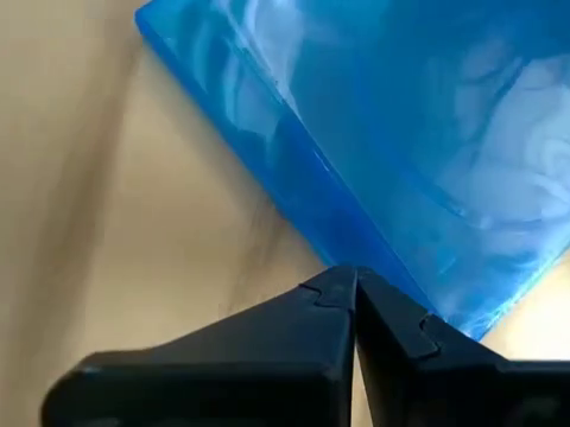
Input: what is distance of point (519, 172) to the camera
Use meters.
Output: About 0.118 meters.
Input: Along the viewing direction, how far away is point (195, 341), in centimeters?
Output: Somewhere near 5.6 centimeters.
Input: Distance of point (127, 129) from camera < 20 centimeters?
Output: yes
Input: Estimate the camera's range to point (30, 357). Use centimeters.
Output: Maybe 10.0 centimeters.
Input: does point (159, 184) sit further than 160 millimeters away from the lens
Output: no
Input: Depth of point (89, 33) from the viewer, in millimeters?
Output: Approximately 93 millimeters.
